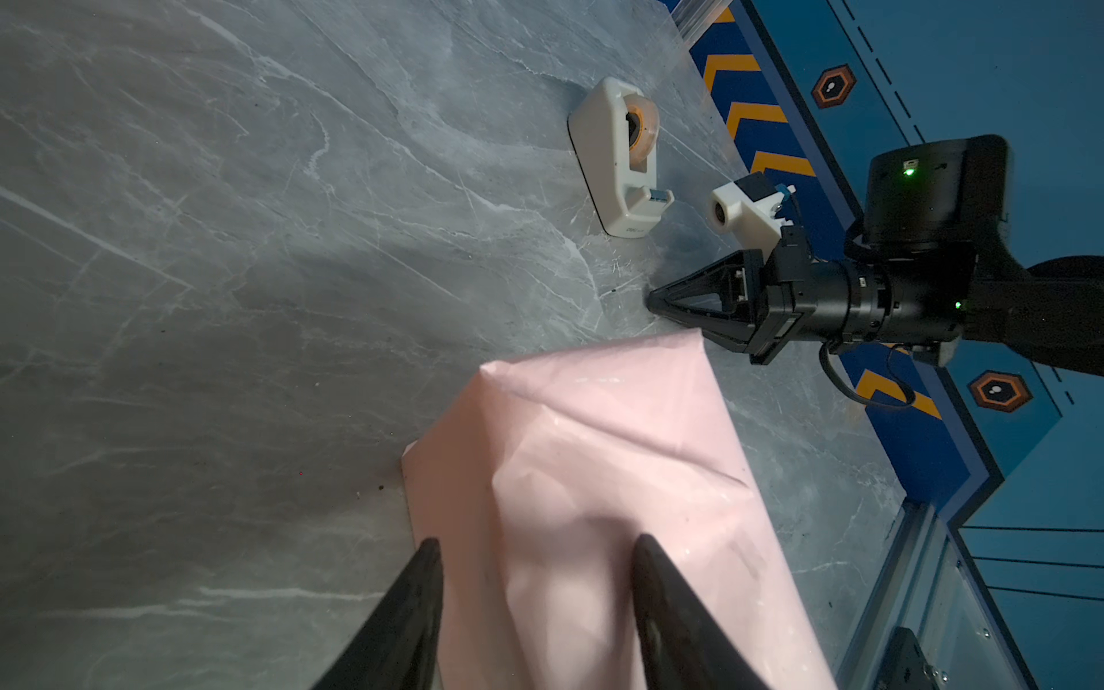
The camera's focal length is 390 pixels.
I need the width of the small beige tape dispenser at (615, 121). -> 2.4 in
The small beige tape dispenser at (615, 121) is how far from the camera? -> 12.3 in
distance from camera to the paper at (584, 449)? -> 3.6 in
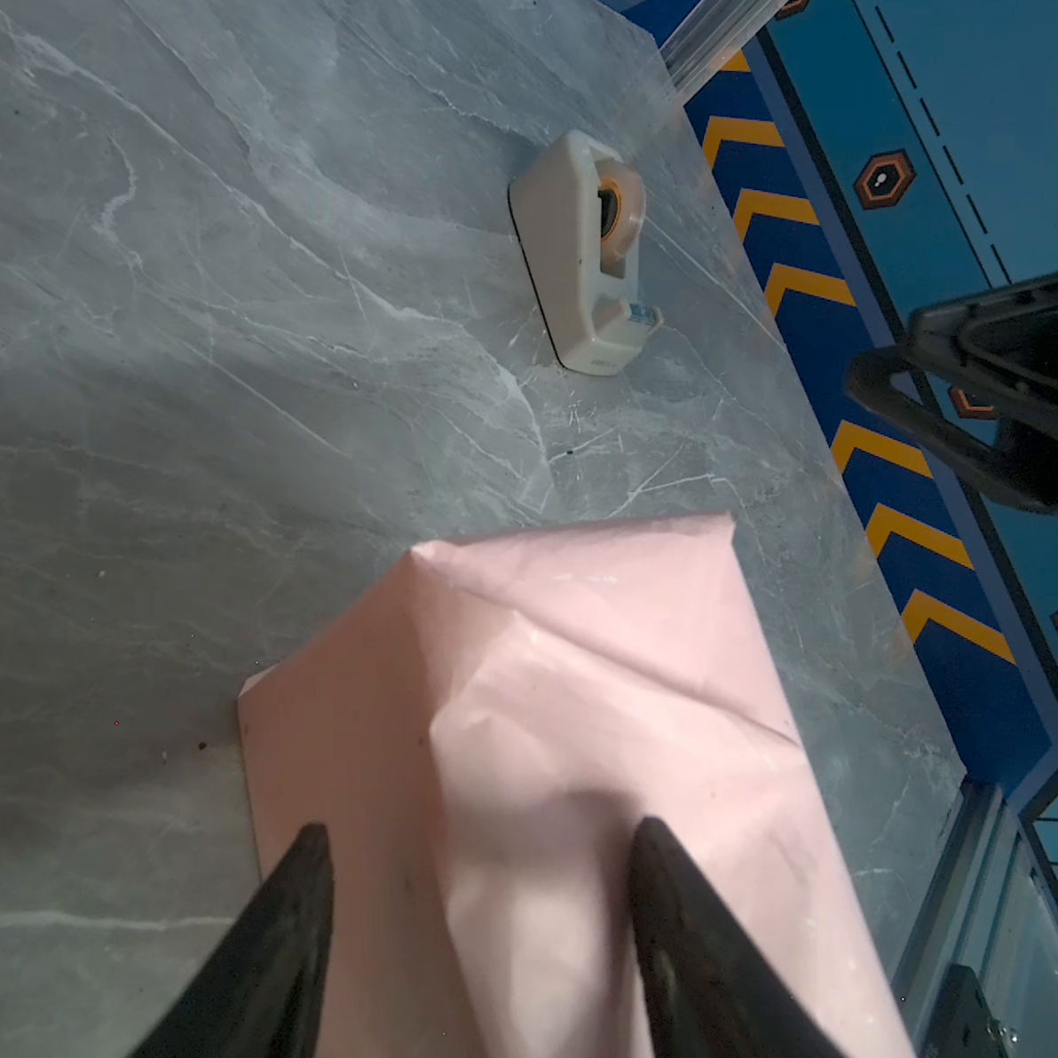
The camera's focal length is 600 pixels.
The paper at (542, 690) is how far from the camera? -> 3.6 in
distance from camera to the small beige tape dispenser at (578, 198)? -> 12.6 in
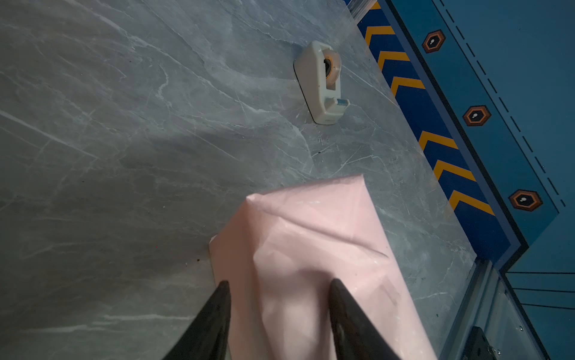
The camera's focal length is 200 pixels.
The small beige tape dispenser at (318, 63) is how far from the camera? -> 12.2 in
